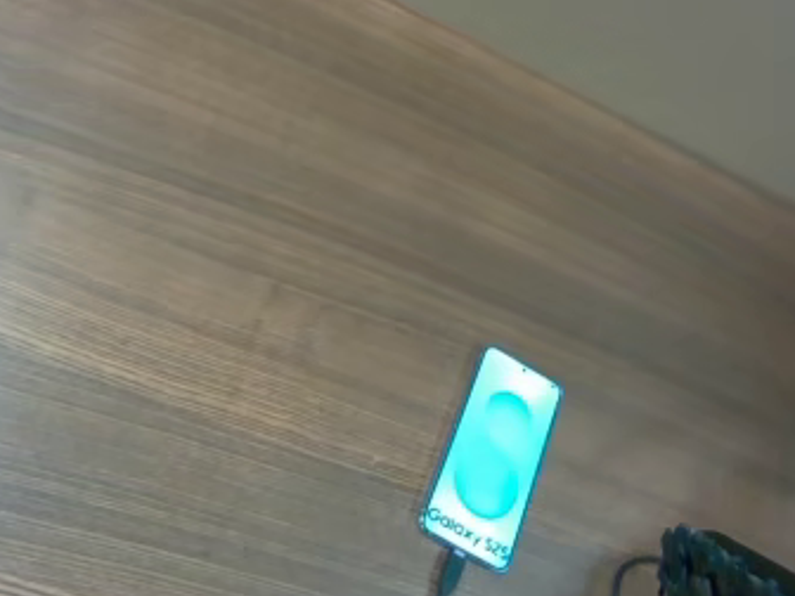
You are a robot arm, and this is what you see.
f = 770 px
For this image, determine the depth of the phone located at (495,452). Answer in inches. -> 21.3
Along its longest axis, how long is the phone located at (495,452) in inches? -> 5.6
